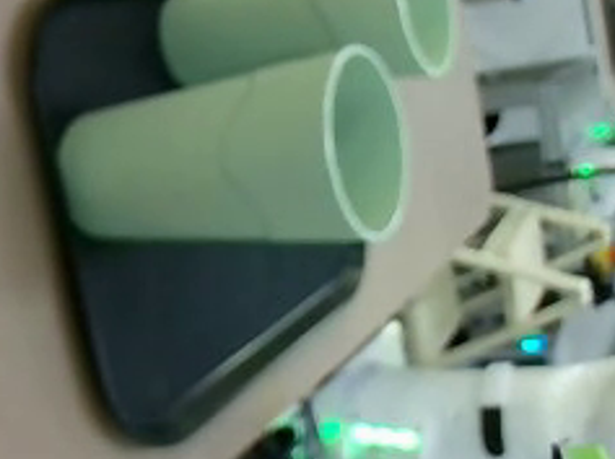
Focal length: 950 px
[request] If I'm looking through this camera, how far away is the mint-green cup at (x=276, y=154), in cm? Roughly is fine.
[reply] around 39 centimetres
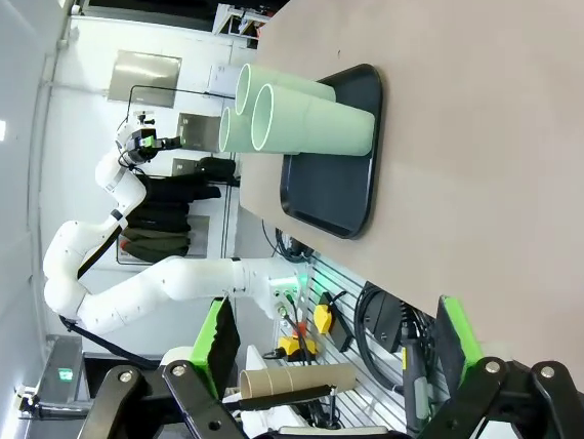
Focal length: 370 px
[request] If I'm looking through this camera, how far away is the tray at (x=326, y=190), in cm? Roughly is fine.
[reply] around 64 centimetres
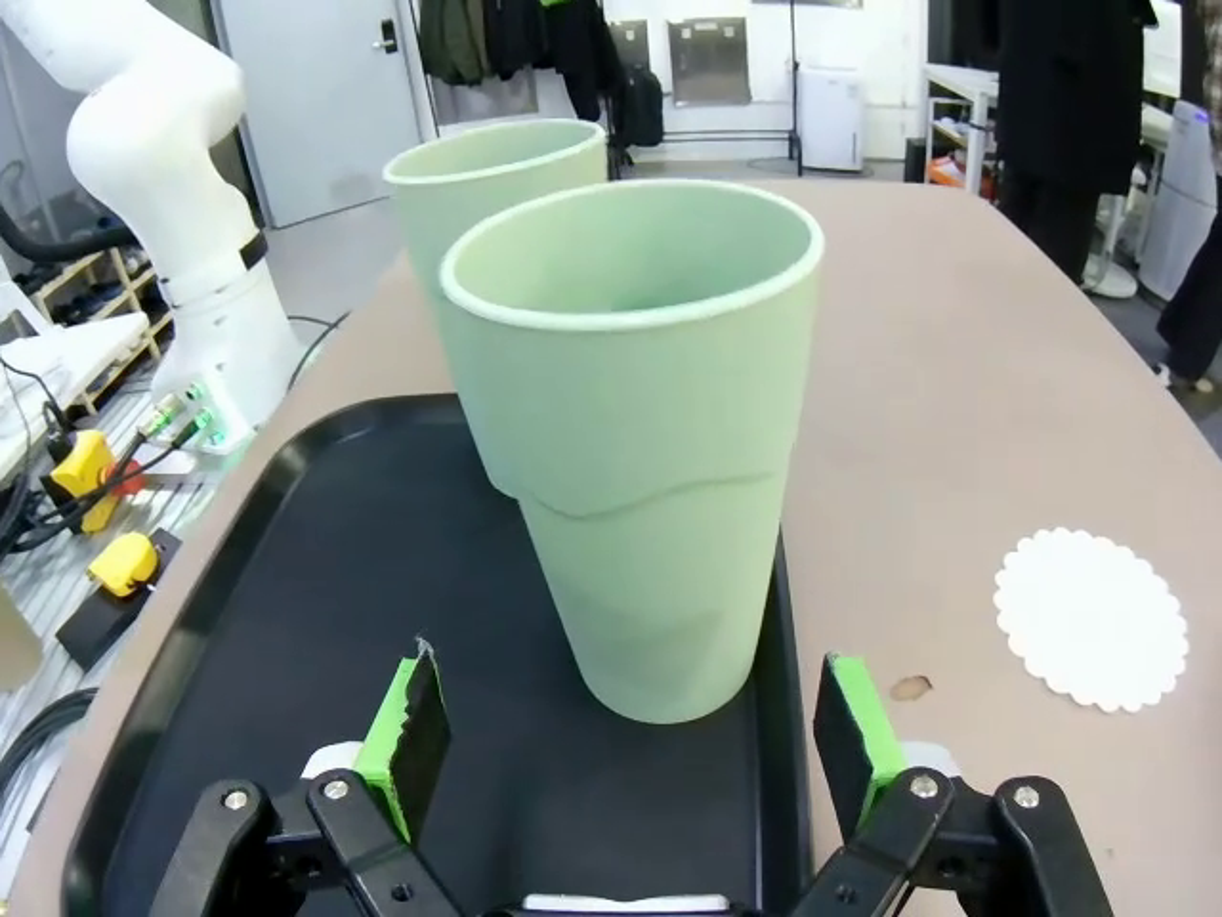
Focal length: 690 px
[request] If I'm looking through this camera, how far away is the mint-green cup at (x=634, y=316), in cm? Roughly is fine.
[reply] around 12 centimetres
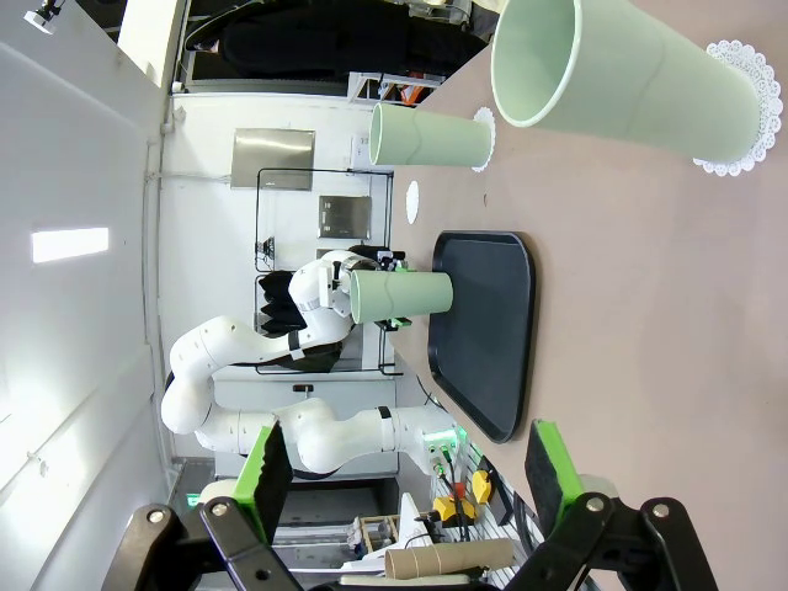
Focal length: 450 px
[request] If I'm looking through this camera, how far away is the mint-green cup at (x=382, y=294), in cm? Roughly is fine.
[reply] around 69 centimetres
